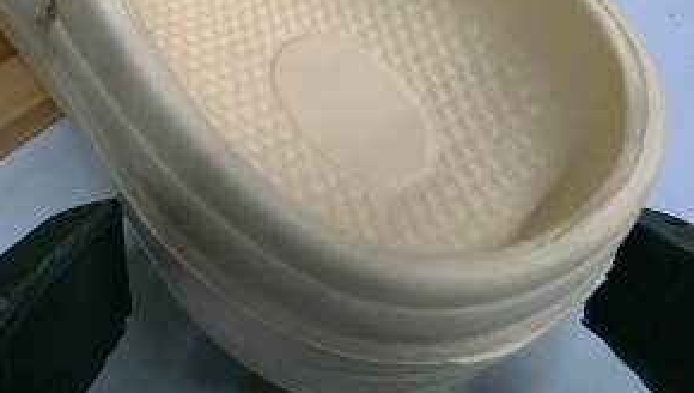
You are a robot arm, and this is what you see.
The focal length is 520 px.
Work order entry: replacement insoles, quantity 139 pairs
- Let me know the depth of the clog at pixel x=343, y=140. In millimeters, please.
- about 106 mm
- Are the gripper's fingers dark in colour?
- Yes, they are dark
- Compared with the spot at pixel x=56, y=168, is the spot at pixel x=44, y=274 closer to the camera?
- yes
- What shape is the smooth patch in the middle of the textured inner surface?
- An oval
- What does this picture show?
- A cream-coloured clog sits between two dark gripper fingers over a pale surface, with a bit of wood at the left edge.
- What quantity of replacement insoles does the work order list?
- 139 pairs
